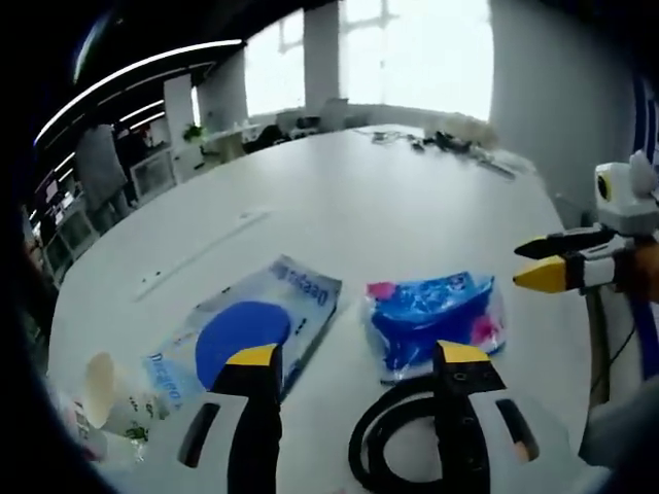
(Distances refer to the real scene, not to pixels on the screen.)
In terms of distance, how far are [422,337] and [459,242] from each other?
0.622 feet

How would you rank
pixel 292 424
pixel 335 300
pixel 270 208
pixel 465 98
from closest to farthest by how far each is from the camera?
pixel 292 424 < pixel 335 300 < pixel 270 208 < pixel 465 98

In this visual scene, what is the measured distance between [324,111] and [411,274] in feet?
7.13

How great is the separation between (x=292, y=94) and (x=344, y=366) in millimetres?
3574

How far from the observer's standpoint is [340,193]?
0.44 m

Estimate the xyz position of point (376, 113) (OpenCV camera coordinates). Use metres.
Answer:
(0.280, -1.581, 2.091)

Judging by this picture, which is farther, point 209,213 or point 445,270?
point 209,213

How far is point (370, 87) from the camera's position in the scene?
1942 millimetres

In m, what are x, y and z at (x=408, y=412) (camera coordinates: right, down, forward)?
(0.044, 0.122, 0.132)

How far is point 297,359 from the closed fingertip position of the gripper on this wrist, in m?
0.07

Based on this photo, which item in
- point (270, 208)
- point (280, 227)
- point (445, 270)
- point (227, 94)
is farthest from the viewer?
point (227, 94)

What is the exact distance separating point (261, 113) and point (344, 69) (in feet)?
6.41

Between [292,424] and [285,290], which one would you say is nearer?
[292,424]

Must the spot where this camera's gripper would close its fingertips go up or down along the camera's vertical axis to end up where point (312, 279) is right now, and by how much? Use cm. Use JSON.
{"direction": "up", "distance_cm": 2.5}

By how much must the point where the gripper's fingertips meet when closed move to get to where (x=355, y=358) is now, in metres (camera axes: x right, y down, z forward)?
(0.006, 0.041, 0.051)

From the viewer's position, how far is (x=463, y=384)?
6.8 cm

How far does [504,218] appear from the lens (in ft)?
1.21

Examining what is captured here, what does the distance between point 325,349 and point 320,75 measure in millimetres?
3107

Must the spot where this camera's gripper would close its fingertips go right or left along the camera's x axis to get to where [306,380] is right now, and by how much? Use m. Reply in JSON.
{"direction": "left", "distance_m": 0.035}

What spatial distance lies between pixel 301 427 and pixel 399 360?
9.7 cm

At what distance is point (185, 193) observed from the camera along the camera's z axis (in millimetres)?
525

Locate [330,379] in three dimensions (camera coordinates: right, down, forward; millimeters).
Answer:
(-18, 104, 160)

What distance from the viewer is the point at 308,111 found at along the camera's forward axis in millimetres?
2556

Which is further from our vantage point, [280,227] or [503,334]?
[280,227]

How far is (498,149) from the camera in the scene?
1005 millimetres

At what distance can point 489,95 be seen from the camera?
1.29 m

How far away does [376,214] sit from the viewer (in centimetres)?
36.5
